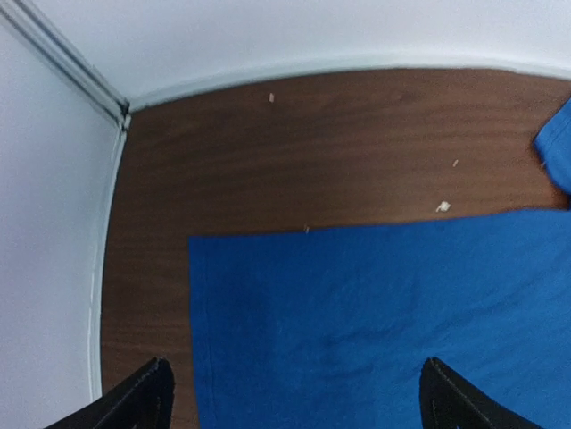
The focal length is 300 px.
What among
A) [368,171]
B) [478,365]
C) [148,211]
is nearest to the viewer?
[478,365]

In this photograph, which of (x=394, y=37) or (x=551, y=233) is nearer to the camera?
(x=551, y=233)

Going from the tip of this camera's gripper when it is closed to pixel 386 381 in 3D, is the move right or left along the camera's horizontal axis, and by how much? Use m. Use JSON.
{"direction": "right", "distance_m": 0.076}

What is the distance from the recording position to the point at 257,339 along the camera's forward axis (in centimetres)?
24.5

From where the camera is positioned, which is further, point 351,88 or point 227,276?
point 351,88

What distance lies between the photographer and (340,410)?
213mm

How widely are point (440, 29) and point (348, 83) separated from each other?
0.134 metres

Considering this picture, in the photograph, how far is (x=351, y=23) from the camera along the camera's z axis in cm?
27.9

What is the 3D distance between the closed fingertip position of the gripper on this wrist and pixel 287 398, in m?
0.162

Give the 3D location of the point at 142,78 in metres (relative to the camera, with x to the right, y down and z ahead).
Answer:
(-0.207, -0.199, 0.344)

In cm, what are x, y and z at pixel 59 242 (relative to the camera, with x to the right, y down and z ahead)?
(-26.7, 2.2, 27.2)

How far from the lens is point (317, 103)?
0.305m

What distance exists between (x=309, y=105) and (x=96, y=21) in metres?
0.274

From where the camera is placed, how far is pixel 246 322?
25.1 cm

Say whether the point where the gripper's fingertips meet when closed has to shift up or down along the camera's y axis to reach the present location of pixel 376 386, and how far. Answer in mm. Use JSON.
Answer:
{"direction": "down", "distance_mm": 81}

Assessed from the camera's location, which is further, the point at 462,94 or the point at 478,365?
the point at 462,94

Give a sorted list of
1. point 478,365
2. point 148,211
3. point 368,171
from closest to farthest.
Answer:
1. point 478,365
2. point 368,171
3. point 148,211

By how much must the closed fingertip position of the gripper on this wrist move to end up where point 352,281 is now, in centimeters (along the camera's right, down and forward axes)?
(4.9, -0.4, 15.2)

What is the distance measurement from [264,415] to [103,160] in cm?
36.5

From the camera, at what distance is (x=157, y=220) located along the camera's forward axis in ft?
0.977

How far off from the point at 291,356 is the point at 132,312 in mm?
171

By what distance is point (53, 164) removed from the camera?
0.277 meters

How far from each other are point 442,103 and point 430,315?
21.9cm

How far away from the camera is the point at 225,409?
230 millimetres

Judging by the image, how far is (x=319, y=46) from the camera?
0.312 m

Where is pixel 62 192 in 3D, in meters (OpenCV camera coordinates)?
(-0.278, -0.037, 0.287)

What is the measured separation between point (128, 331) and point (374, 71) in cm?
39.4
